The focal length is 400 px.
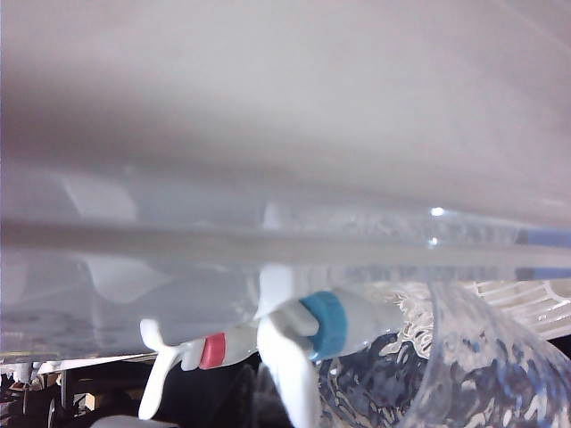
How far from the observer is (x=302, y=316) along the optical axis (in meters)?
0.14

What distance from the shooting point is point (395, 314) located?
0.553ft

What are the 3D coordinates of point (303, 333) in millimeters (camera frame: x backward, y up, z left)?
(-138, -41, -4)

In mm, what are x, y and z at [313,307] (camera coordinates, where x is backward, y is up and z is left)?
(-144, -34, -8)

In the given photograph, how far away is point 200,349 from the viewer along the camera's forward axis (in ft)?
0.73

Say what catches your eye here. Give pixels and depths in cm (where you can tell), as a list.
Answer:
- red-banded tap (212,350): 22.3 cm
- vertical switch (287,375)
- dimpled mug (465,366)
- cold water outlet (327,325)

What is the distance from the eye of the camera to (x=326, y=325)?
14.1 cm

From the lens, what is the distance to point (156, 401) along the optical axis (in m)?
0.22

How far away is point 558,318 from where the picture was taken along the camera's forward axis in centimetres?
25.6

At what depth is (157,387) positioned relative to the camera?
0.734 ft

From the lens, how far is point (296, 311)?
0.14 m
